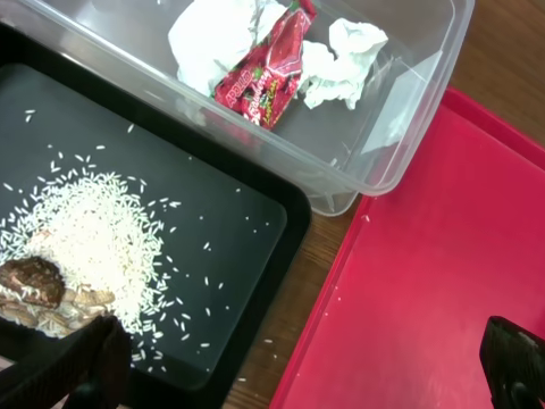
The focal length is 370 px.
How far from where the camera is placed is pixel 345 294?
320 mm

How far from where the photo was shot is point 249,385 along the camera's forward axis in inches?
11.76

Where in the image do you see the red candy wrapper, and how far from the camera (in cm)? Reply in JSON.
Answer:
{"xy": [273, 73], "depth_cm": 30.4}

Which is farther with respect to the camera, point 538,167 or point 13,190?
point 538,167

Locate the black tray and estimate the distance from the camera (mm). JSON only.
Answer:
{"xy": [227, 250], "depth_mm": 307}

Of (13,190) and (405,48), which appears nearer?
(13,190)

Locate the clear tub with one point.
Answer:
(419, 68)

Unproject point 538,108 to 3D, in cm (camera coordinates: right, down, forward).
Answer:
(29.9, -10.8, 38.4)

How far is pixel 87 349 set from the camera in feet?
0.271

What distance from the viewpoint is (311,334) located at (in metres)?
0.311

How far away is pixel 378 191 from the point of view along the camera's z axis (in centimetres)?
22.6

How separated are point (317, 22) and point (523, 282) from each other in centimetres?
33.0

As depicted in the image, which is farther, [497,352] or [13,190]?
[13,190]

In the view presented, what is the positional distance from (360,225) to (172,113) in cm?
18.2

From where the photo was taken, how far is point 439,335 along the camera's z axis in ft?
1.090

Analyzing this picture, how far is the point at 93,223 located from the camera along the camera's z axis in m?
0.290

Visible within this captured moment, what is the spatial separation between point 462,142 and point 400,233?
0.389ft

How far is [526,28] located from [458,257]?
0.917ft

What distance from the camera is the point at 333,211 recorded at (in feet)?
1.053

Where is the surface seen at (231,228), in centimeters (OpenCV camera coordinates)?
(-3.3, 2.0, 30.9)
